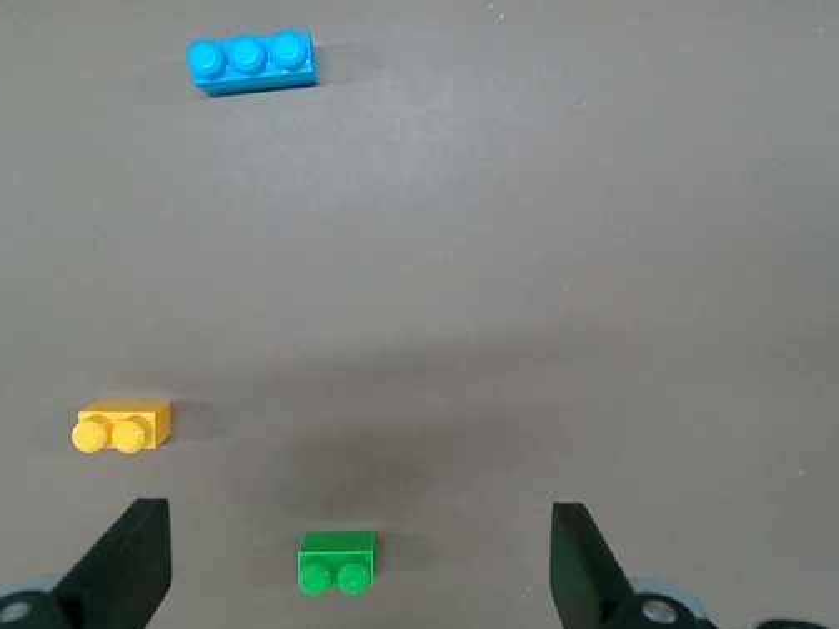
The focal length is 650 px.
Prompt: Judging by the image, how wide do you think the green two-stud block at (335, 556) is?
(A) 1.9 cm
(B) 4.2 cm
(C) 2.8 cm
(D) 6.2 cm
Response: D

